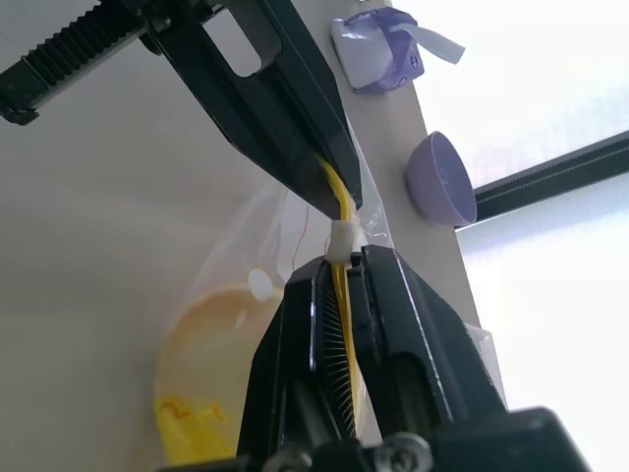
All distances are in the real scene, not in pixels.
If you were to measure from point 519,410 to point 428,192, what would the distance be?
0.43 m

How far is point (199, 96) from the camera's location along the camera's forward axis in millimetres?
100

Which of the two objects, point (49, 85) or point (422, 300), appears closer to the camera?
point (422, 300)

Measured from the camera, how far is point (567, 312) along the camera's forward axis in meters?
0.72

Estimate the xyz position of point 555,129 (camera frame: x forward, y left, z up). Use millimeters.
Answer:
(733, -472, 203)

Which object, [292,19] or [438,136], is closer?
[292,19]

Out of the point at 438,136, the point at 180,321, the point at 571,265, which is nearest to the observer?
the point at 180,321

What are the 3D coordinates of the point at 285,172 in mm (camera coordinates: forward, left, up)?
(107, 7, 17)

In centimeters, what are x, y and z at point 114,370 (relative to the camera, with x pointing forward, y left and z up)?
(16.9, 8.6, -5.9)

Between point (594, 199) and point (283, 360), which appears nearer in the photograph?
point (283, 360)

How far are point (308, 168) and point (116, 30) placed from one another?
60 mm

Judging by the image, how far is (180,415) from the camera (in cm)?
15.0

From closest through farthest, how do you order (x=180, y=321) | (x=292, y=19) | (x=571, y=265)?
(x=292, y=19) < (x=180, y=321) < (x=571, y=265)

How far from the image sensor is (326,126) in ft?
0.34

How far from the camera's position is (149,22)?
0.319ft

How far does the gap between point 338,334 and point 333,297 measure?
1.0cm

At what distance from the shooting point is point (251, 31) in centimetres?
10.1

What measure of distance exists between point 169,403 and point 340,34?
1.434ft

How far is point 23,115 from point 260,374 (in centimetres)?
9.4

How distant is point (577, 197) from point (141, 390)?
0.80 metres

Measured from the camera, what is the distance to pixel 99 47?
0.10 metres

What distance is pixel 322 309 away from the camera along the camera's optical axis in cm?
7.5

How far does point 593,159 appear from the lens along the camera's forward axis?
70.0 cm
